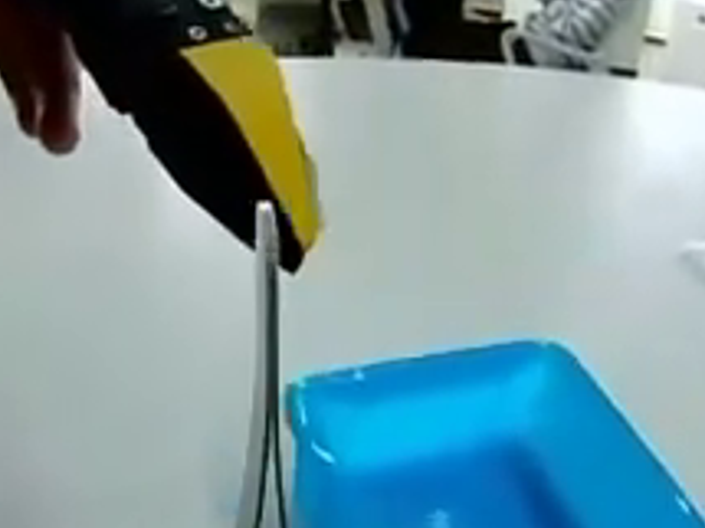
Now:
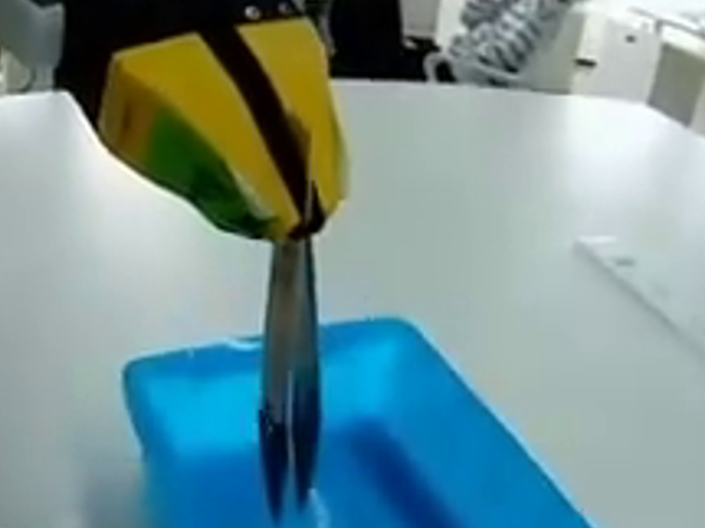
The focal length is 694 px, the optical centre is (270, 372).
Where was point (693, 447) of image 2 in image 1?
out of view
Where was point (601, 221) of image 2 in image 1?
[704, 225]
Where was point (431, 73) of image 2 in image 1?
[508, 52]
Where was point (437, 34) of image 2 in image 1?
[509, 8]
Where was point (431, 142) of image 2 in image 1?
[521, 131]
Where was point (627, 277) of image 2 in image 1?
out of view
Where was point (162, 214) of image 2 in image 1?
hidden
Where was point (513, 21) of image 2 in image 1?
out of view
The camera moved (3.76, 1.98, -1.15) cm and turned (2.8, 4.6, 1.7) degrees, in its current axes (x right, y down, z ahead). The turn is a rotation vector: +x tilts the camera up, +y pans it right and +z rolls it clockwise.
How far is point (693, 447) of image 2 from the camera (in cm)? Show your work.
Match in image 1: out of view, so can't triangulate
Estimated depth ≈ 31.7 cm
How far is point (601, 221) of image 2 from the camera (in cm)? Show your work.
Match in image 1: (704, 225)
Lens distortion: too large to triangulate
Estimated depth ≈ 54.3 cm
